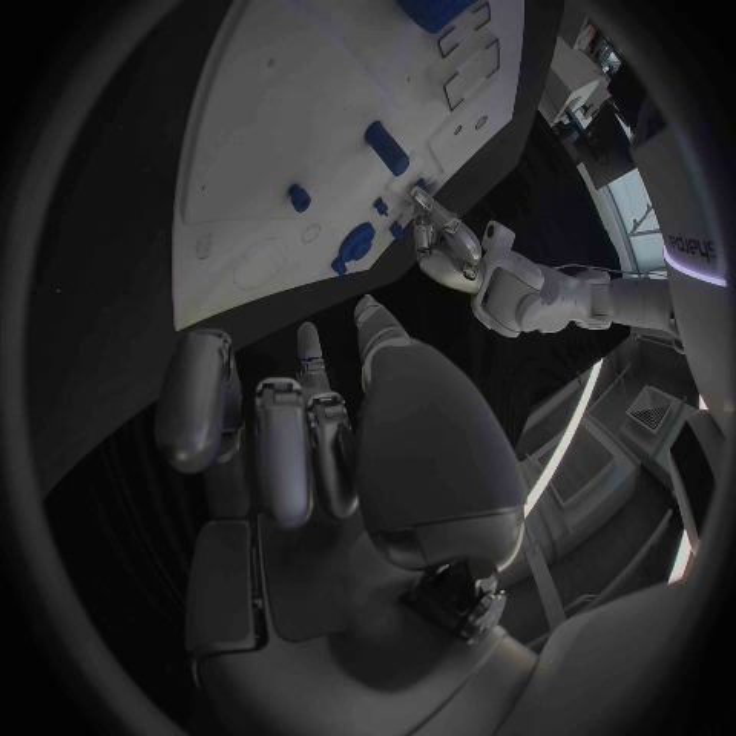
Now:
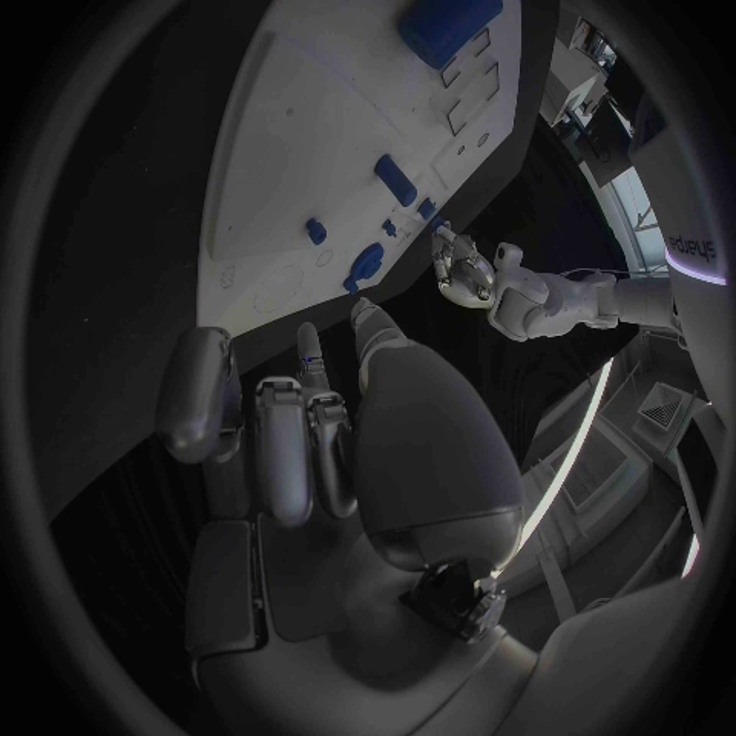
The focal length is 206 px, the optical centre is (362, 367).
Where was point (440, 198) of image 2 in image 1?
[435, 181]
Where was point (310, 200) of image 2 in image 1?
[293, 163]
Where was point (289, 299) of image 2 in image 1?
[272, 277]
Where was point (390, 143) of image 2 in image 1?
[382, 110]
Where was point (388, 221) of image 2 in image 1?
[380, 199]
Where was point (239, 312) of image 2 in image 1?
[218, 287]
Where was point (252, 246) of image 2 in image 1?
[228, 210]
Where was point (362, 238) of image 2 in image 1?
[352, 215]
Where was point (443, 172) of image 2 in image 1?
[439, 153]
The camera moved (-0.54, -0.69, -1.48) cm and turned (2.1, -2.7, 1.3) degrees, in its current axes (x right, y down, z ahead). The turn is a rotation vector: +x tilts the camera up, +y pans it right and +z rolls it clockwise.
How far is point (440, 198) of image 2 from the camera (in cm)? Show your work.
Same point in image 1: (435, 181)
Lens distortion: too large to triangulate
Depth: about 29.5 cm
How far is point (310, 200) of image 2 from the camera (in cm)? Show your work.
Same point in image 1: (293, 163)
Lens distortion: too large to triangulate
Depth: about 12.8 cm
